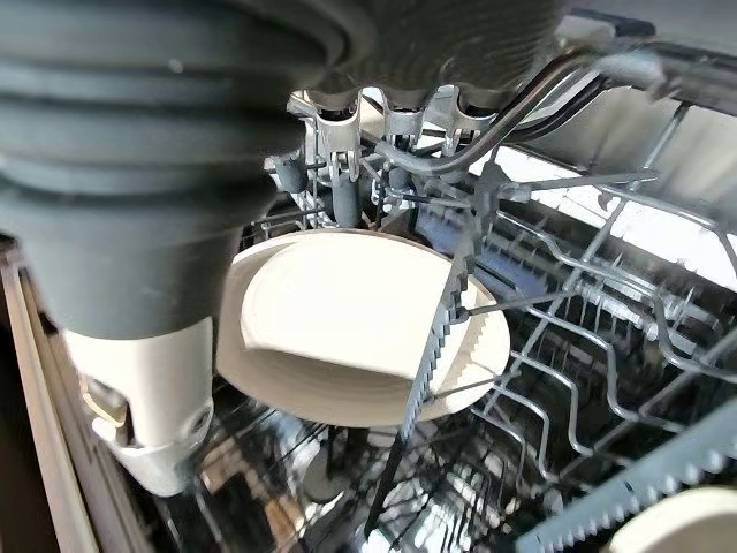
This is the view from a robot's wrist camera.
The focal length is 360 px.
From the viewpoint of this photo, the spot at (549, 29) is 2.7 inches away.
The distance from the camera to the spot at (396, 85) is 3.0 inches.
Out of the spot at (260, 211) and the spot at (156, 477), the one further from the camera is the spot at (156, 477).
The distance separating the spot at (156, 477) and the spot at (73, 343) is roughly 1.8 inches.
The distance between the lens and the spot at (73, 343) is 2.5 inches.
Looking through the camera, the spot at (104, 399) is about 2.7 inches away.
The depth of the spot at (103, 384) is 2.7 inches.
The spot at (396, 85) lies at a distance from the spot at (260, 211) of about 1.6 inches.
